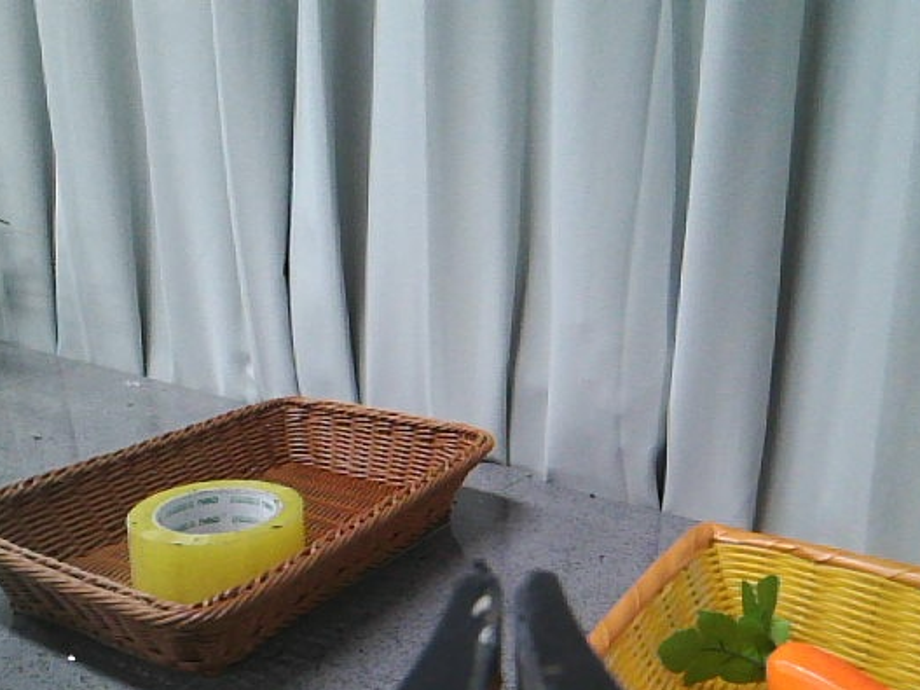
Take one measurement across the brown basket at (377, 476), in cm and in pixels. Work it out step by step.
Real span: about 32.9 cm
Edge pixels: (16, 610), (483, 455)
Span in pixels = sqrt((483 - 16)^2 + (610 - 455)^2) = 492 px
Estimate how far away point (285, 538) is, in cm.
54.5
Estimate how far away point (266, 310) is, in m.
0.926
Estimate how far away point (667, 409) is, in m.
0.718
